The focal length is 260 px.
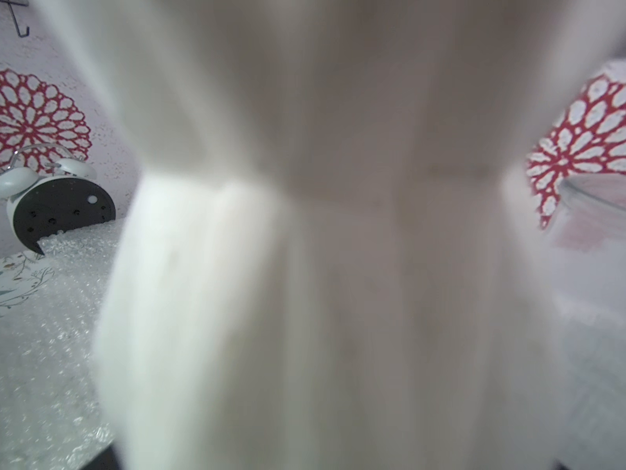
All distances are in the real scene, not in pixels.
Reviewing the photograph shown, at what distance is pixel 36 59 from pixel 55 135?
4.49 inches

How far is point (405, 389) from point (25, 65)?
694 millimetres

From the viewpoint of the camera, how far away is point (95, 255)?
0.431 m

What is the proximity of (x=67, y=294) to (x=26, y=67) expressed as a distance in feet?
1.245

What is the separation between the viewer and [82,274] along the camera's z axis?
39.3 centimetres

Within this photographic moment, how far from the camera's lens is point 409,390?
80 millimetres

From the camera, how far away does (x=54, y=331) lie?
30.1cm

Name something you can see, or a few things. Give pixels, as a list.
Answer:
- white vase (317,264)

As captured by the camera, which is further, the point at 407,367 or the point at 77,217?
the point at 77,217

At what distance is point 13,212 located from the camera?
0.356m

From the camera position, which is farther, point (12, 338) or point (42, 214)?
point (42, 214)

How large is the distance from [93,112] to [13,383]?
0.482 m

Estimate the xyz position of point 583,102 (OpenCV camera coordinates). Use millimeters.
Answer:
(300, -136, 274)

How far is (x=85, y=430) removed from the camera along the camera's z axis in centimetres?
21.5

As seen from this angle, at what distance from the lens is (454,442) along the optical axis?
6.1 centimetres

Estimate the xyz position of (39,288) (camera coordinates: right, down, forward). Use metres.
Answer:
(-0.363, 0.066, 0.366)

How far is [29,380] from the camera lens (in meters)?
0.254

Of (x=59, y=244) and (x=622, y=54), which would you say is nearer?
(x=622, y=54)
